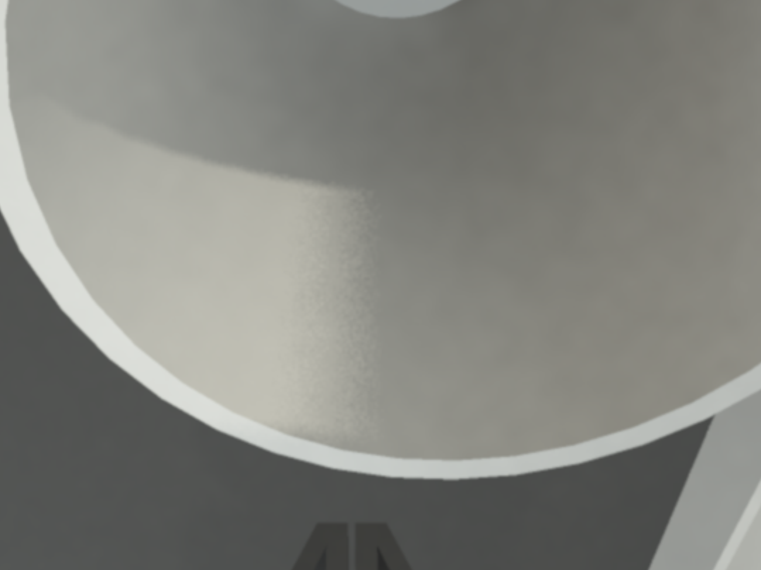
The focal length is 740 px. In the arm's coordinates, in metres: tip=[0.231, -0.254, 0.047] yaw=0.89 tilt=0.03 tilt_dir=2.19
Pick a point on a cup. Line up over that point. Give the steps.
Cup: at (459, 182)
Spot straight below the gripper: (348, 214)
Gap right in the picture ≈ 0.016 m
Gap up in the picture ≈ 0.044 m
Picture right, in the arm's axes = (cos(yaw), sin(yaw)) = (cos(0.89), sin(0.89)) = (0.629, 0.777)
Picture up, in the arm's axes = (-sin(yaw), cos(yaw)) = (-0.777, 0.629)
Move = gap right × picture right + gap up × picture up = 0.016 × (0.629, 0.777) + 0.044 × (-0.777, 0.629) = (-0.024, 0.040) m
New position = tip + move = (0.231, -0.254) + (-0.024, 0.040) = (0.207, -0.214) m
Length of the move = √((-0.024)² + 0.040²) = 0.047 m
Lined up before the move (within 0.02 m)? 0.047 ≥ 0.02, so no
